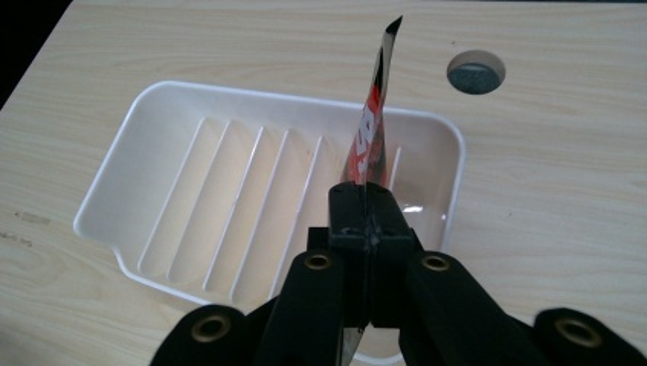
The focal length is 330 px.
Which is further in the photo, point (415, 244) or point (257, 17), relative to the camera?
point (257, 17)

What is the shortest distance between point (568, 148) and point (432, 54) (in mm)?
142

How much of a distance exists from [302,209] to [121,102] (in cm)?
28.9

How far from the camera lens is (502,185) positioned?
0.259 meters

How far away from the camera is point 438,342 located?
5.4 cm

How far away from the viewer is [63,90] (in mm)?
414

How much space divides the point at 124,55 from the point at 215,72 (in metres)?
0.142

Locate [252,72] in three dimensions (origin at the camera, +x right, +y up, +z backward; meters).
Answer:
(-0.076, 0.119, -0.356)

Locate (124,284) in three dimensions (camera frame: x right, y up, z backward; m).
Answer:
(-0.181, -0.093, -0.301)

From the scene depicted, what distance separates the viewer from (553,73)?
281 mm

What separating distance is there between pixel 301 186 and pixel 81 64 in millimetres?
367

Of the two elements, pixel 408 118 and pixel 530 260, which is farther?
pixel 530 260

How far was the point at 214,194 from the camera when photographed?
25.1 cm

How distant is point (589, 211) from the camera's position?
0.239 meters

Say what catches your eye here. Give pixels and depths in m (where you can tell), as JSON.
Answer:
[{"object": "tray", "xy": [115, 179], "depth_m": 0.238}, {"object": "thin packet", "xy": [371, 121]}]

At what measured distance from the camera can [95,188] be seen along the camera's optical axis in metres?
0.228

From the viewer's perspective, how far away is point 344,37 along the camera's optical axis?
1.131ft
